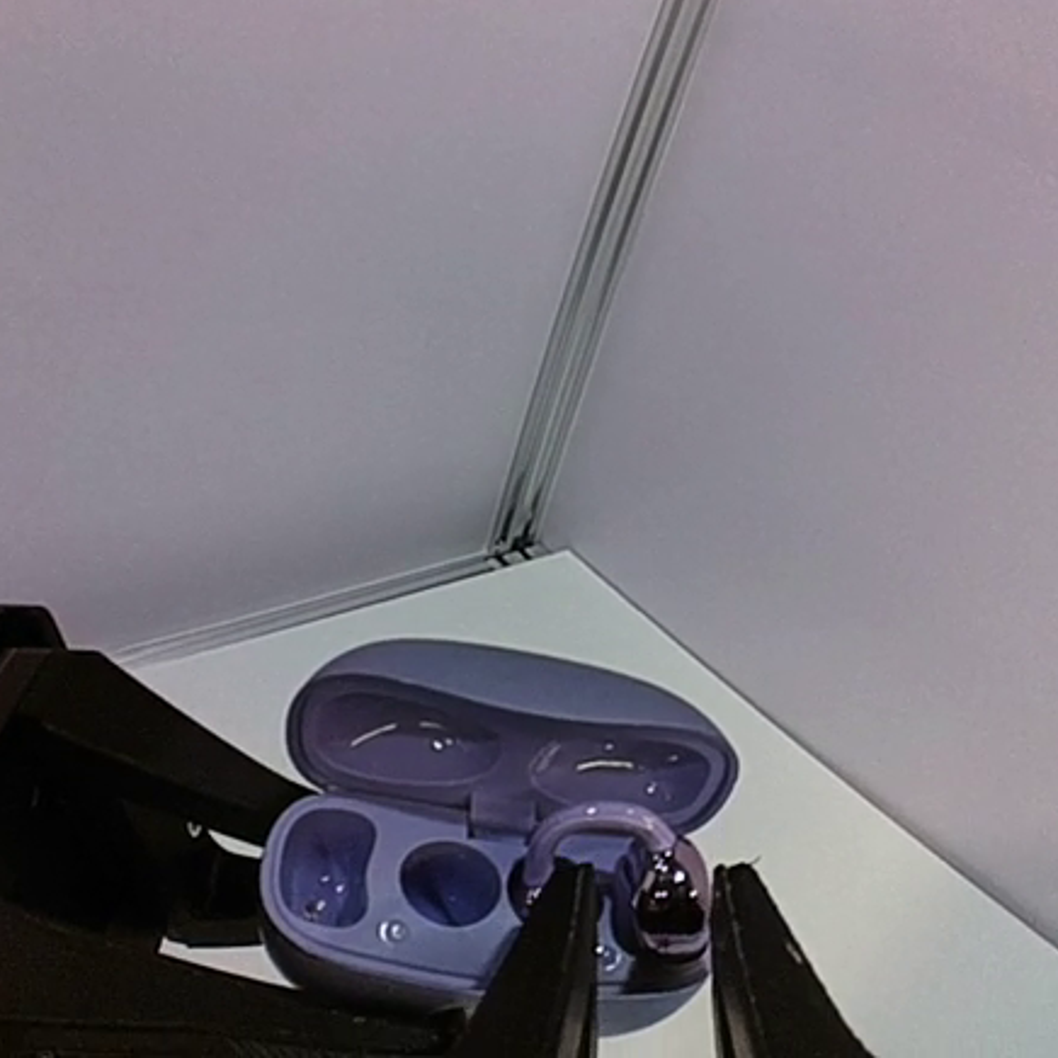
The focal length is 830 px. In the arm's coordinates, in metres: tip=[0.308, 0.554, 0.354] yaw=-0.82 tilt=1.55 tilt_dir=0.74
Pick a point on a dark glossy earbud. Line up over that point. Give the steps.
Dark glossy earbud: pixel (663, 874)
Spot straight below the gripper: (638, 923)
Offset right in the picture ≈ 0.002 m
Offset up in the picture ≈ 0.005 m
Picture right, in the arm's axes = (cos(yaw), sin(yaw)) = (cos(-0.82), sin(-0.82)) = (0.682, -0.731)
Picture up, in the arm's axes = (-sin(yaw), cos(yaw)) = (0.731, 0.682)
Move = offset right × picture right + offset up × picture up = 0.002 × (0.682, -0.731) + 0.005 × (0.731, 0.682) = (0.005, 0.002) m
Goal = tip + move = (0.308, 0.554) + (0.005, 0.002) = (0.313, 0.556) m
Distance to move = √(0.005² + 0.002²) = 0.005 m
Already lined up (within 0.02 m)? 0.005 < 0.02, so yes
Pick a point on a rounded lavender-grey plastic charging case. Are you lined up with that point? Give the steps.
Rounded lavender-grey plastic charging case: pixel (440, 748)
Spot straight below the gripper: (638, 923)
Offset right in the picture ≈ -0.030 m
Offset up in the picture ≈ 0.019 m
Picture right, in the arm's axes = (cos(yaw), sin(yaw)) = (cos(-0.82), sin(-0.82)) = (0.682, -0.731)
Picture up, in the arm's axes = (-sin(yaw), cos(yaw)) = (0.731, 0.682)
Move = offset right × picture right + offset up × picture up = -0.030 × (0.682, -0.731) + 0.019 × (0.731, 0.682) = (-0.007, 0.035) m
Goal = tip + move = (0.308, 0.554) + (-0.007, 0.035) = (0.301, 0.589) m
Distance to move = √((-0.007)² + 0.035²) = 0.036 m
Lined up (within 0.02 m)? 0.036 ≥ 0.02, so no
